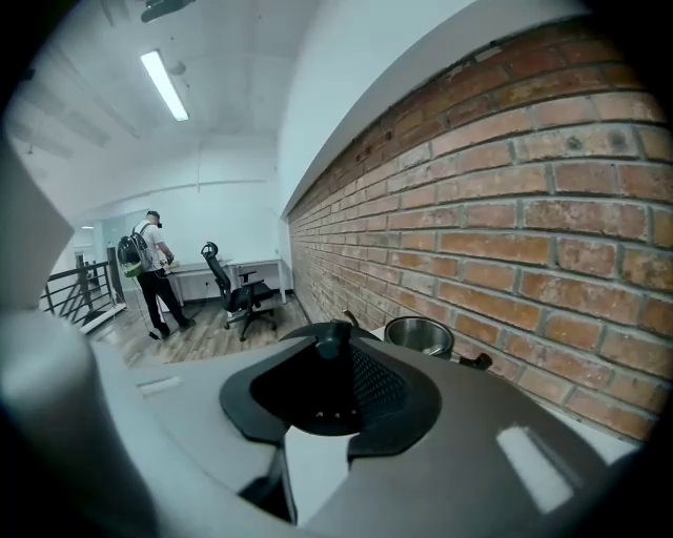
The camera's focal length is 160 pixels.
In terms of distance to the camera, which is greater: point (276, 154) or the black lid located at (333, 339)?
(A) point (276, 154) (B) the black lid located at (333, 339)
A
